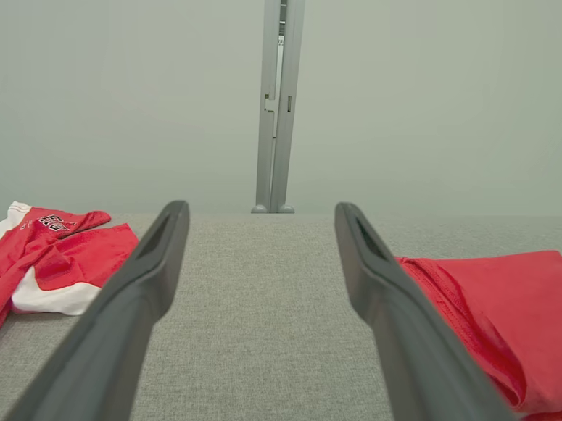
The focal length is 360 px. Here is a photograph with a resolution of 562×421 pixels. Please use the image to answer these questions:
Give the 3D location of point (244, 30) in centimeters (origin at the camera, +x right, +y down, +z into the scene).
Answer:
(-7.5, -36.8, 69.6)

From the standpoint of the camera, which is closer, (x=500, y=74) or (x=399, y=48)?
(x=399, y=48)

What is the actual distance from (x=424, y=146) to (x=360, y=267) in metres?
0.87

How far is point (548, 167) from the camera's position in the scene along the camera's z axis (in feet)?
3.16

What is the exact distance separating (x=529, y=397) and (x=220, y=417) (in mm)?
190

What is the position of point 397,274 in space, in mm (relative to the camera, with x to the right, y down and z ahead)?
(26, 15, 84)

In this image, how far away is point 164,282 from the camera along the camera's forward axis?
8.1 cm

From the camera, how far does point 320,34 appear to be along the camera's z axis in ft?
2.38

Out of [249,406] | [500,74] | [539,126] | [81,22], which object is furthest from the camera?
[539,126]

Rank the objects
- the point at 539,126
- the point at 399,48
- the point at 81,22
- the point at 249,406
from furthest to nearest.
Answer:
the point at 539,126
the point at 399,48
the point at 81,22
the point at 249,406

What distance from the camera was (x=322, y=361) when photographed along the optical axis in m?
0.29

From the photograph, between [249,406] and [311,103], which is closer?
[249,406]

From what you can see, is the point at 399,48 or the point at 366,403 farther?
the point at 399,48

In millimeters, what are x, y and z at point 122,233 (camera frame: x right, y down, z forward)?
(-194, 28, 419)

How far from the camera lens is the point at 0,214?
76.3 cm

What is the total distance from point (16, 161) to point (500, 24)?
1.10m

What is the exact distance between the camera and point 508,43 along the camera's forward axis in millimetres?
801

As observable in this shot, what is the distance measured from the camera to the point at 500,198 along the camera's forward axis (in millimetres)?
979

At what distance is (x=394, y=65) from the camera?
0.78 meters

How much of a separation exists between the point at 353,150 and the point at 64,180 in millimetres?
671

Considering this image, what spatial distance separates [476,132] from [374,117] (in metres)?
0.27

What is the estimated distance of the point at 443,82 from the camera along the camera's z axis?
81.3cm

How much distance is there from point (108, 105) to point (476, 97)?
82.8 centimetres
